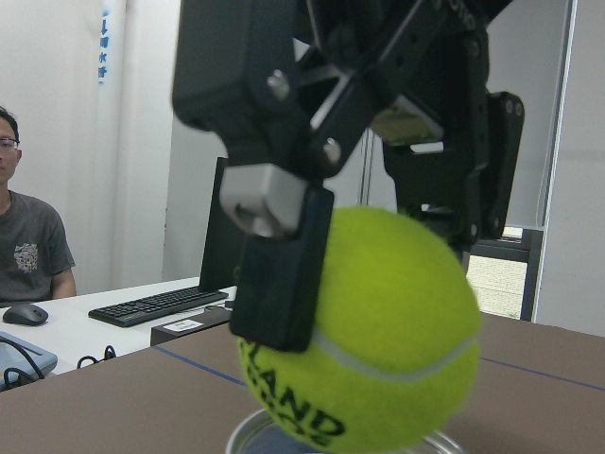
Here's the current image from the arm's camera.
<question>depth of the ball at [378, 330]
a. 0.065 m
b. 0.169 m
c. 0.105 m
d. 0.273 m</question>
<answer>c.</answer>
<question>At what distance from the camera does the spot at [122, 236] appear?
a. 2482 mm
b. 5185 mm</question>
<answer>a.</answer>
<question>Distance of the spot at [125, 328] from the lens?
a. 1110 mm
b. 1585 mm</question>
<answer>a.</answer>
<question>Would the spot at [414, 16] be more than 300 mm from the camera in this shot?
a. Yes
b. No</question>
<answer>b.</answer>
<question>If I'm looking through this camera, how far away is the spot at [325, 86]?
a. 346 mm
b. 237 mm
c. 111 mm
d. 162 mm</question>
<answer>c.</answer>
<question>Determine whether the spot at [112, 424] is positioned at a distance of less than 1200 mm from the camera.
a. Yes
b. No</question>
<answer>a.</answer>
